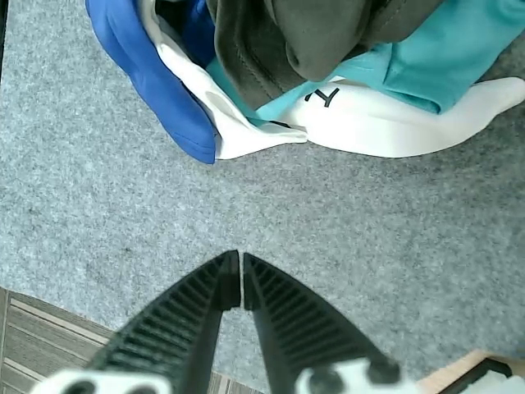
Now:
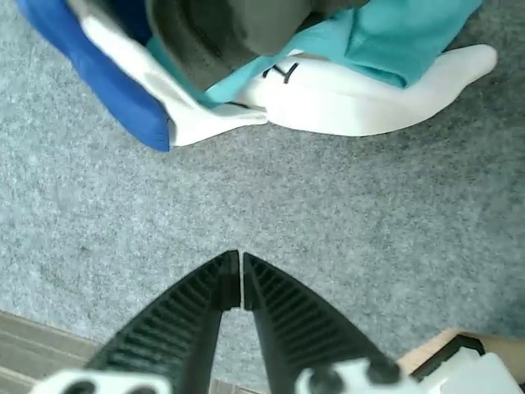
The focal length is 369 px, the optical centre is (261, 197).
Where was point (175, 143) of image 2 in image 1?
[220, 156]
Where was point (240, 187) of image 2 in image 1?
[277, 200]
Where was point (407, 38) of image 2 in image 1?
[442, 69]
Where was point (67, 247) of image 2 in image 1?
[113, 247]
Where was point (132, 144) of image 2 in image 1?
[180, 156]
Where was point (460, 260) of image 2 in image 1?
[490, 282]
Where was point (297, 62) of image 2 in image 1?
[338, 88]
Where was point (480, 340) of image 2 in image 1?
[508, 365]
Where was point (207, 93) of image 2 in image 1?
[258, 111]
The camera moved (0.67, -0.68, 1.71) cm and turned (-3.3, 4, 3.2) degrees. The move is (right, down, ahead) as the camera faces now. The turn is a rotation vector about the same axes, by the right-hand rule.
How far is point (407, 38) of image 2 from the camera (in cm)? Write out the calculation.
Same point in image 1: (442, 69)
Lens distortion: small
Corrected for the turn = (442, 69) rotated by (3.3, -4, -3.2) degrees = (407, 40)
Shift in y = 40 - 38 = 2 px, too small to triangulate
Depth ~ 18.0 cm
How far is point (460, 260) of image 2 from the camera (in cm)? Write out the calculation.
Same point in image 1: (490, 282)
Lens distortion: small
Corrected for the turn = (490, 282) rotated by (3.3, -4, -3.2) degrees = (457, 245)
Shift in y = 245 - 260 = -15 px
Pixels from centre = 245 - 197 = 48 px
Depth = (focal length * move down - pixels from centre * move ahead) / shift = (369 * (-0.68) - 48 * 1.71) / (-15) = (-250.92 - 82.08) / (-15) = -333 / (-15) = 22.2 cm
